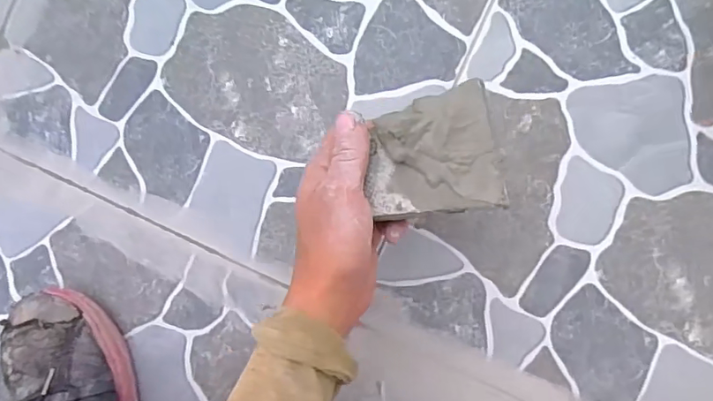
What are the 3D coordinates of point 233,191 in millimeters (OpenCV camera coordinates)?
(-106, -8, 445)

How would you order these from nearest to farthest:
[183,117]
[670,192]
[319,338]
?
[319,338]
[670,192]
[183,117]

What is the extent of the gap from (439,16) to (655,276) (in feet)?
0.882

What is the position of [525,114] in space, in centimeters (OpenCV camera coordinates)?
(13.7, -7.0, 41.8)

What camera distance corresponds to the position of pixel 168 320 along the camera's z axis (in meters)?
0.452

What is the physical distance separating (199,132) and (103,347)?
19.7 centimetres

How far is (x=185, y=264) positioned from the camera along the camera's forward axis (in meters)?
0.451

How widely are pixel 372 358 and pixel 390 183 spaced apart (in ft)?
0.562

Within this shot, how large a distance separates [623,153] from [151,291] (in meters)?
0.412

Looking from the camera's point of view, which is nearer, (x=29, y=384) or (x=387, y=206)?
(x=387, y=206)

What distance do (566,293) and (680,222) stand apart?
0.102 metres

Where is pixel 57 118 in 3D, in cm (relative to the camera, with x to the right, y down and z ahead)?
(-27.3, -7.5, 47.3)

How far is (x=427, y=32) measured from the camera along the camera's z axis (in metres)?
0.430

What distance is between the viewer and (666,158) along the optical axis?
405 millimetres

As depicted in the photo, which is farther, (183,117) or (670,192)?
(183,117)

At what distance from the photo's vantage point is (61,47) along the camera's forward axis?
47.6 cm

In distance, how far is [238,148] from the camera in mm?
446

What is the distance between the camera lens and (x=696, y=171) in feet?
1.313

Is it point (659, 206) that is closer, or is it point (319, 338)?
point (319, 338)

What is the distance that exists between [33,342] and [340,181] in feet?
0.976

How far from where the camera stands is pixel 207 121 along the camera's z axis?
17.76 inches

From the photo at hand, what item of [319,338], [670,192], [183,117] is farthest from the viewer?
[183,117]

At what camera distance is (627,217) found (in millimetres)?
406
